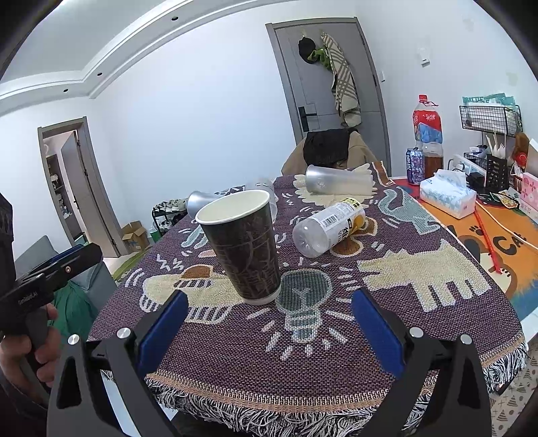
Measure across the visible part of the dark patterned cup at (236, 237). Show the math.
Actual span ≈ 14.4 cm
Edge pixels: (230, 194), (245, 301)
Span in pixels = √((245 − 230)² + (301 − 194)²) = 108 px
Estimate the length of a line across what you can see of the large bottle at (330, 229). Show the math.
Actual span ≈ 5.8 cm
Edge pixels: (321, 211), (337, 242)
Span in pixels = √((337 − 321)² + (242 − 211)²) = 35 px
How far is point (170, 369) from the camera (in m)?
0.185
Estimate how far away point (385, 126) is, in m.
1.539
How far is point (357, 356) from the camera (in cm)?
16.5
